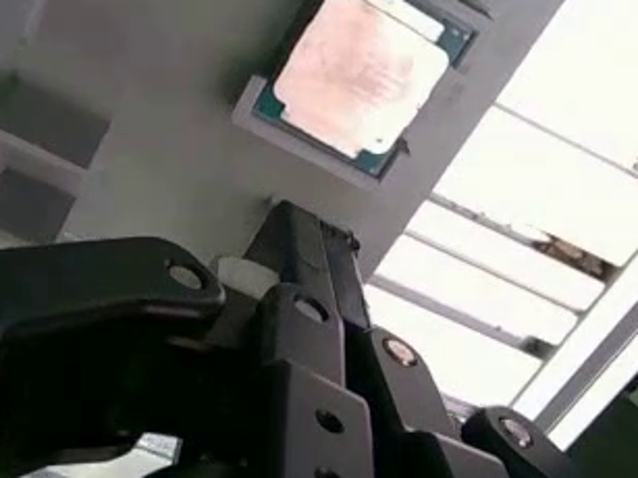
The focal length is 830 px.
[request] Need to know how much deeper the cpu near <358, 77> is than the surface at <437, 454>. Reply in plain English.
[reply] 15.4 cm behind.
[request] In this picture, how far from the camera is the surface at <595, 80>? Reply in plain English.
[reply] The surface at <595, 80> sits about 28.2 cm away.
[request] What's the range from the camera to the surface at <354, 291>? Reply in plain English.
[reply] Its depth is about 14.7 cm.
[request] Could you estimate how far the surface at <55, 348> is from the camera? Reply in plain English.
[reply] Depth: 9.5 cm.
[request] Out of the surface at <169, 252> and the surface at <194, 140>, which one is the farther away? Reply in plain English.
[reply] The surface at <194, 140> is the farther one.
